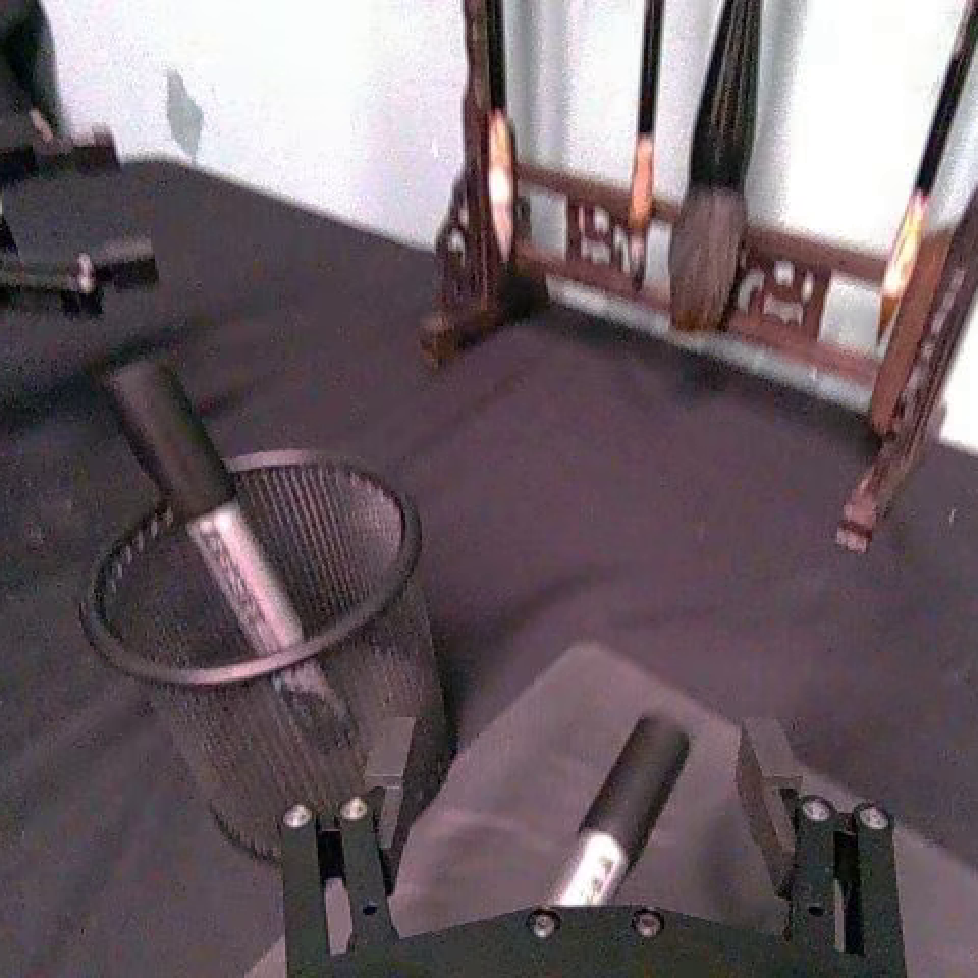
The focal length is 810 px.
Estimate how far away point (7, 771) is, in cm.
26.9
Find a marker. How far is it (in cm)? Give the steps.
Location: (622, 791)
Edges: (594, 801), (652, 830)
Apparent span = sqrt((652 - 594)**2 + (830 - 801)**2) = 65 px
True span ~ 1.9 cm
Depth = focal length * true span / apparent span = 810 * 1.9 / 65 = 23.7 cm
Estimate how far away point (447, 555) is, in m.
0.345
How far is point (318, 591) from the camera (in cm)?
27.1
